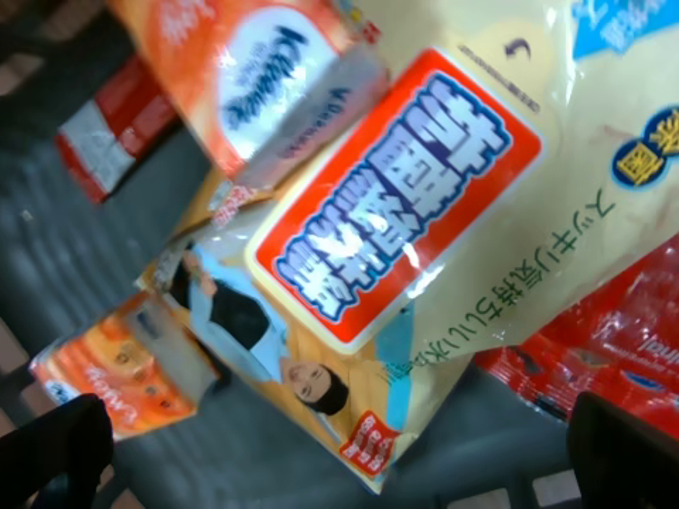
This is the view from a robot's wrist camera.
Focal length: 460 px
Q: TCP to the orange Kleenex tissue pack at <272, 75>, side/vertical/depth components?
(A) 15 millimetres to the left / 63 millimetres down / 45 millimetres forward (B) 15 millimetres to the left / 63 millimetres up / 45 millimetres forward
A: B
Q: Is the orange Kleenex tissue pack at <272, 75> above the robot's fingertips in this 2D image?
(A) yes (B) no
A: A
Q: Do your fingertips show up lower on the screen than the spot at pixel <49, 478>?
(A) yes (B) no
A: B
